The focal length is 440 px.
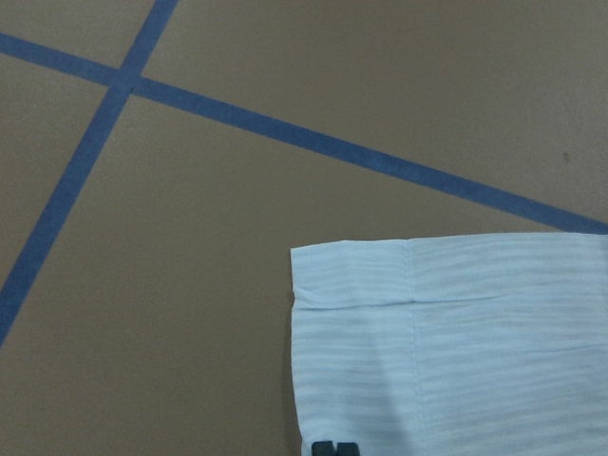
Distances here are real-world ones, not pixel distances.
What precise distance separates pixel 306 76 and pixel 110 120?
8.9cm

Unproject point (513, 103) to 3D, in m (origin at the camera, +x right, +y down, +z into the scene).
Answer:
(0.100, -0.061, 0.212)

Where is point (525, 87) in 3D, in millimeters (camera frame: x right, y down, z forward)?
(108, -70, 215)

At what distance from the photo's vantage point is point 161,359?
0.536 ft

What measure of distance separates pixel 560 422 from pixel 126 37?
246 mm

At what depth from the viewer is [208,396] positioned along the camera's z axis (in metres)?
0.16

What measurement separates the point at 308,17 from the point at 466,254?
13.6 cm

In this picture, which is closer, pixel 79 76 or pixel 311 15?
pixel 79 76

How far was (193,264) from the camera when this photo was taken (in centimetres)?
17.5

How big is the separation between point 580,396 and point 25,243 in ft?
0.74

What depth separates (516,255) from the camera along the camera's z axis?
0.19 meters

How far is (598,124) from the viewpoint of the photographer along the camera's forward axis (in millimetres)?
212

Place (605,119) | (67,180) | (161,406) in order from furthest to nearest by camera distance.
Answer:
(605,119) → (67,180) → (161,406)

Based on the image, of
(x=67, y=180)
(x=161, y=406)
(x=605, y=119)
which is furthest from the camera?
(x=605, y=119)

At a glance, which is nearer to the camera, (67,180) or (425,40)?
(67,180)

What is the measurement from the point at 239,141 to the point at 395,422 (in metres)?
0.13

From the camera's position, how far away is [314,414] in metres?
0.16

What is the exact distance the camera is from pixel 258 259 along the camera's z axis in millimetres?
178

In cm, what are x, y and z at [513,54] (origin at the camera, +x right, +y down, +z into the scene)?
(10.5, -8.8, 22.1)

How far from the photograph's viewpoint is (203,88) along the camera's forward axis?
20.0 centimetres

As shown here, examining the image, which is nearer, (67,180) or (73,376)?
(73,376)

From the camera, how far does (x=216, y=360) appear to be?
16.5 centimetres

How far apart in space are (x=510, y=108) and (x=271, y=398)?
0.17 meters
